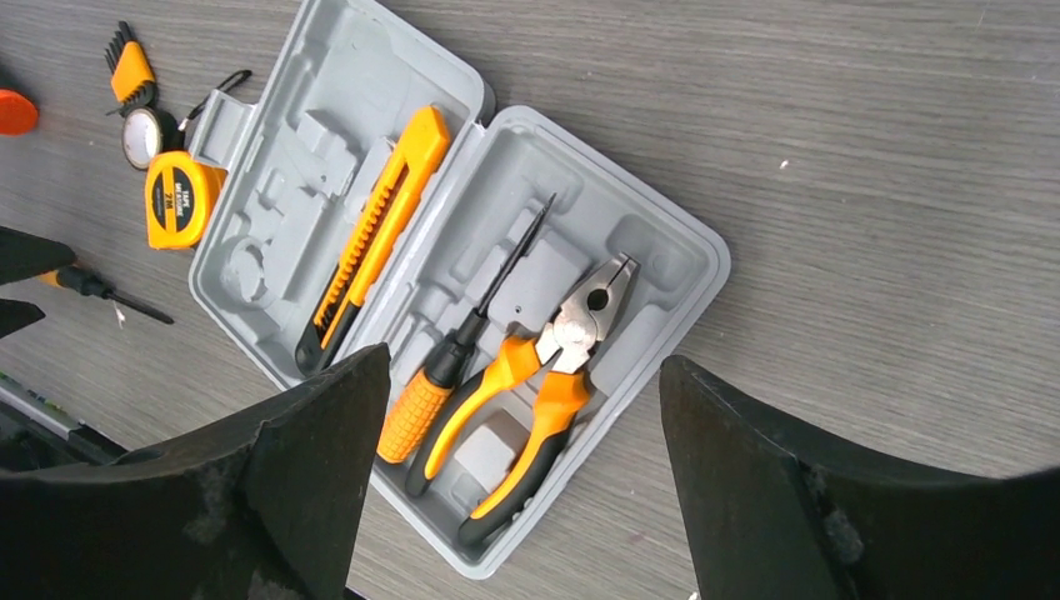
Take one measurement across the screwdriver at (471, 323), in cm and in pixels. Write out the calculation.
Real size ≈ 15.6 cm
Endpoints: (383, 459), (554, 198)
Apparent size = √((554 − 383)² + (459 − 198)²) = 312 px
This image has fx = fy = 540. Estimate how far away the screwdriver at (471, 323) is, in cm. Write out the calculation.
Depth = focal length × real size ÷ apparent size = 540 × 15.6 ÷ 312 = 27.0 cm
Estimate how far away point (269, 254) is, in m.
0.30
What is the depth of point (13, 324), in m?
0.38
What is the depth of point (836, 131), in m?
0.21
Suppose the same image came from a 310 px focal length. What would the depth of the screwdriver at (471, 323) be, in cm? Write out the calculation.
Depth = focal length × real size ÷ apparent size = 310 × 15.6 ÷ 312 = 15.5 cm
